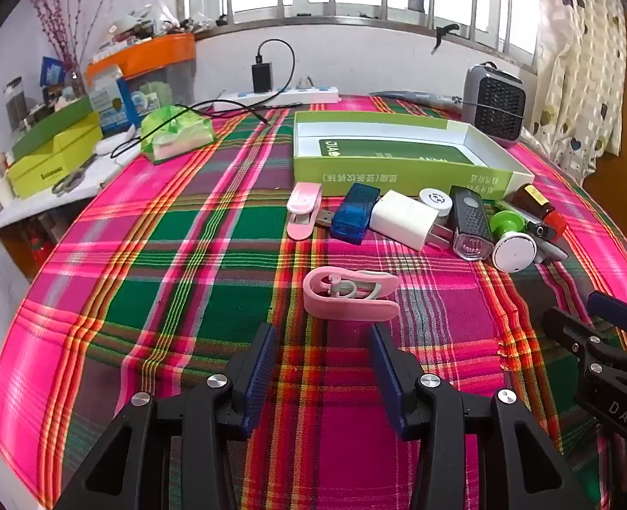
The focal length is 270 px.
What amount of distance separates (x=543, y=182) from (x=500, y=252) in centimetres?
25.6

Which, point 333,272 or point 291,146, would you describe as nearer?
point 333,272

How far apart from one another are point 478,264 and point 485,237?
0.071 feet

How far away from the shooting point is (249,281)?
0.494 ft

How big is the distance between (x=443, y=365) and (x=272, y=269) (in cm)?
10.9

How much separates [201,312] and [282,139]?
242mm

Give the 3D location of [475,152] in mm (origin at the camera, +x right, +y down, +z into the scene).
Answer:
(215, -138, 287)

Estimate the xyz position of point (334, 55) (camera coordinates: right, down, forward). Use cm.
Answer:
(5.0, -53.7, 56.5)

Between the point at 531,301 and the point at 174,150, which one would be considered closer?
the point at 531,301

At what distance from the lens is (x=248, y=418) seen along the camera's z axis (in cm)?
6.6

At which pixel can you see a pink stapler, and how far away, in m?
(304, 209), 0.160 m

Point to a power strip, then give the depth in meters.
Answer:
(282, 99), 0.455 meters

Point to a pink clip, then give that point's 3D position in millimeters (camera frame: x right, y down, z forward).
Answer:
(349, 294), at (17, 19, 127)

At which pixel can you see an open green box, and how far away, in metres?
(400, 171), 0.192 metres

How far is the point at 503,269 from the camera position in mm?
148

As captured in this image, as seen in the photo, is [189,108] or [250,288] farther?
[189,108]

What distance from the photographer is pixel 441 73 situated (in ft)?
1.866

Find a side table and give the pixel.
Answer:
(43,201)

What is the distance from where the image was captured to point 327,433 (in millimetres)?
91

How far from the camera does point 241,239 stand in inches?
6.97

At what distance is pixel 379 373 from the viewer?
0.092 meters

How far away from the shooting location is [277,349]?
0.385 feet
